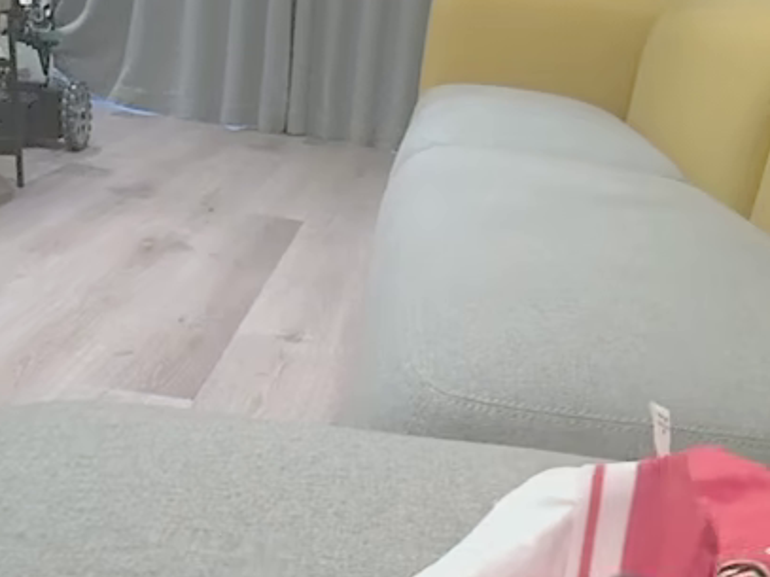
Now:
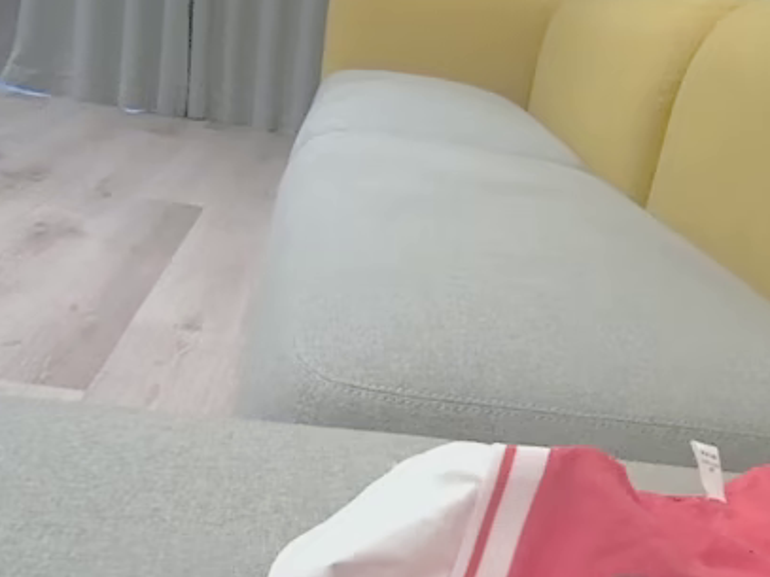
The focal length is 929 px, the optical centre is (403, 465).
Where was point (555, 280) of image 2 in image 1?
[665, 295]
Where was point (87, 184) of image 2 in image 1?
[193, 199]
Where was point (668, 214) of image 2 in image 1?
out of view
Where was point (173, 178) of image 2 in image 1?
[274, 193]
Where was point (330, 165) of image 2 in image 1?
[434, 180]
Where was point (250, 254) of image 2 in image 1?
[349, 267]
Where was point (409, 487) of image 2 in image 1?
[556, 501]
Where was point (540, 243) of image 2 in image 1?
[648, 257]
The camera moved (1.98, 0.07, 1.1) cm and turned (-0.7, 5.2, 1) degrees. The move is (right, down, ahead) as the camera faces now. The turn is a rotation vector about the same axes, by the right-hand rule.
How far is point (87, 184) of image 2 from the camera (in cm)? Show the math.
Match in image 1: (193, 199)
Lens distortion: small
Without the rotation = (193, 199) rotated by (0.7, -5.2, -1) degrees = (96, 184)
Disparity in x = 96 - 87 = 9 px, too small to triangulate
Depth ~ 226.8 cm
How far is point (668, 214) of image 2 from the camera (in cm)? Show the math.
Match in image 1: out of view, so can't triangulate
Depth ~ 144.8 cm
